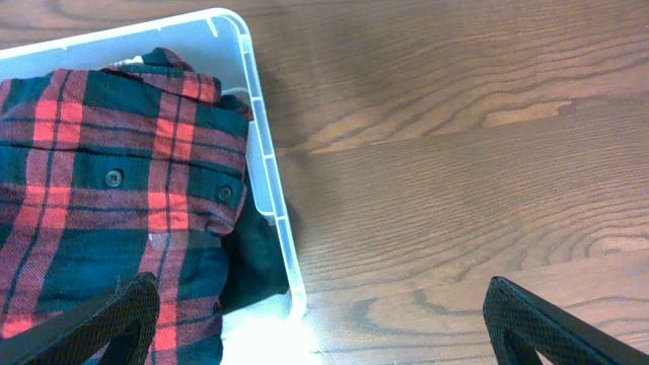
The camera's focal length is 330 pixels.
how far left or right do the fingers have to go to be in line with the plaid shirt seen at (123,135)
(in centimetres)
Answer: left 15.4 cm
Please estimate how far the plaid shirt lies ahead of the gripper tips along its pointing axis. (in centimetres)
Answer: 17.2 cm
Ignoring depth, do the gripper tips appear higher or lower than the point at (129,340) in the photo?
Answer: higher
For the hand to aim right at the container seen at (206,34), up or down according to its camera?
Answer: up
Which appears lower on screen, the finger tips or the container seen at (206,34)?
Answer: the finger tips
